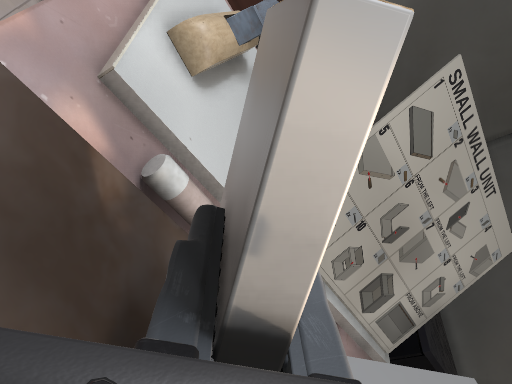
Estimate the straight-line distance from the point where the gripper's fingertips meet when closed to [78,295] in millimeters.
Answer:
131

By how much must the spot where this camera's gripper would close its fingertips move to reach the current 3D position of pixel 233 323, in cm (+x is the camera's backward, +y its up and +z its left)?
(7.1, -1.1, -0.1)

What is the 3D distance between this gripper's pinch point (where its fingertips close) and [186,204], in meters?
0.188

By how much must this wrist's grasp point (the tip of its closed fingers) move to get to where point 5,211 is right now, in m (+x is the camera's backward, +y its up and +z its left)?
(-0.055, 0.006, 0.128)

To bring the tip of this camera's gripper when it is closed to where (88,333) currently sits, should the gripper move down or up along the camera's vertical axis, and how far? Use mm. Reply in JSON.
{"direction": "down", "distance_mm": 65}

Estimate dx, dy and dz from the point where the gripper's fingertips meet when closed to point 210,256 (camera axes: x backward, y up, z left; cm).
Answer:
(3.8, -0.2, 0.8)

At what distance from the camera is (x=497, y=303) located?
1.736m

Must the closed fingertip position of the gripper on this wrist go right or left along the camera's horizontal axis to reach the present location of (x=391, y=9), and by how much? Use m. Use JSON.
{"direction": "right", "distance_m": 0.026}

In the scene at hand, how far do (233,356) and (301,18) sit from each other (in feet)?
0.224

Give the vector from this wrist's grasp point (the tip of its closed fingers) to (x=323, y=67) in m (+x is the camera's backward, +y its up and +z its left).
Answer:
(0.091, 0.036, -0.016)

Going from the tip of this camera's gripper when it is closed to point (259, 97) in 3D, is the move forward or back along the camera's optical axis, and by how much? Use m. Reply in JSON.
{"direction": "back", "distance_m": 0.041}

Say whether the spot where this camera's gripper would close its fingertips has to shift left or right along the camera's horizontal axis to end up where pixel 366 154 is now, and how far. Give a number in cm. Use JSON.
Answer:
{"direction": "right", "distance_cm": 14.3}

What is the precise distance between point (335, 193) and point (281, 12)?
0.185 ft

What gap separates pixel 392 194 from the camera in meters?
0.531

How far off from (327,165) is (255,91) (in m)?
0.072

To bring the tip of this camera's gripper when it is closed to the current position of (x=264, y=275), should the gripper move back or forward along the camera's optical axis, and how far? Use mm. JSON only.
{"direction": "back", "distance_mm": 75}

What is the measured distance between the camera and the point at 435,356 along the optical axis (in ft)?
4.324

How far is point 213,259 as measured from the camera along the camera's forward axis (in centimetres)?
11.3

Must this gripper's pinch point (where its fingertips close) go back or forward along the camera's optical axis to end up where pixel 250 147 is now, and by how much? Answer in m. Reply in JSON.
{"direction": "back", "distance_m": 0.048}

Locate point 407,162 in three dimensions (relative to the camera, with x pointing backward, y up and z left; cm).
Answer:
(-51.5, 3.9, -20.0)
